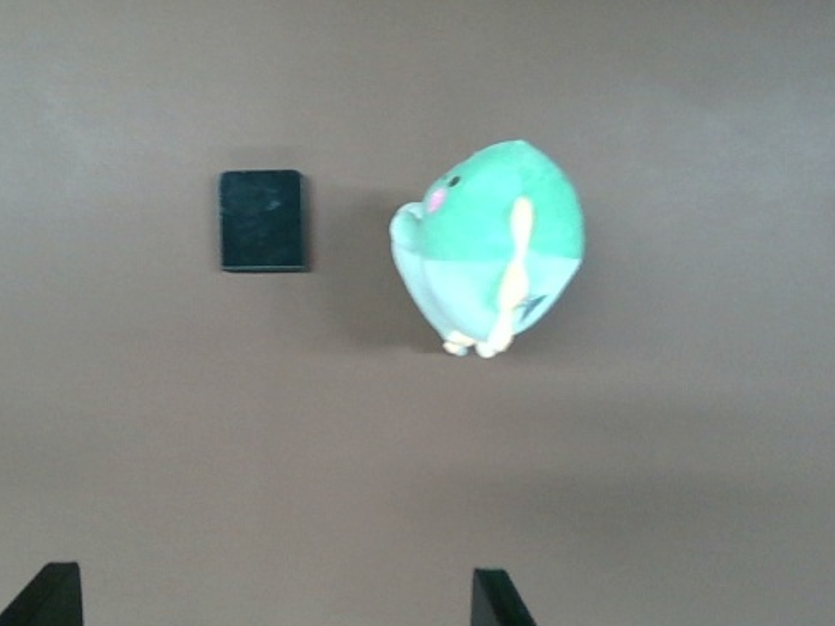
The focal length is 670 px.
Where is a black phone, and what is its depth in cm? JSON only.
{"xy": [263, 210], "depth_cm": 57.2}
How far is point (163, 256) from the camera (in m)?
0.585
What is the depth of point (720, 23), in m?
0.544
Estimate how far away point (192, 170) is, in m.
0.573
